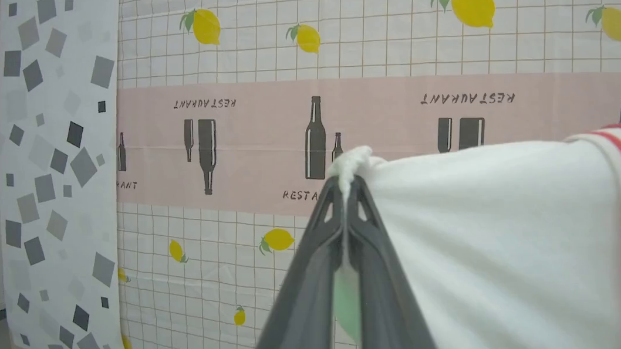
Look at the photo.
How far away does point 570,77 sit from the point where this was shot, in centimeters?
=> 48 centimetres
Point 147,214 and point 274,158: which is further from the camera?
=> point 147,214
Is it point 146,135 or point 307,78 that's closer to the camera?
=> point 307,78
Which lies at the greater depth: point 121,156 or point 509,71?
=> point 121,156
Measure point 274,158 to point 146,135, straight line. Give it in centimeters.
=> 35 centimetres
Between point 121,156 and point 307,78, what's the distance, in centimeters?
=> 54 centimetres
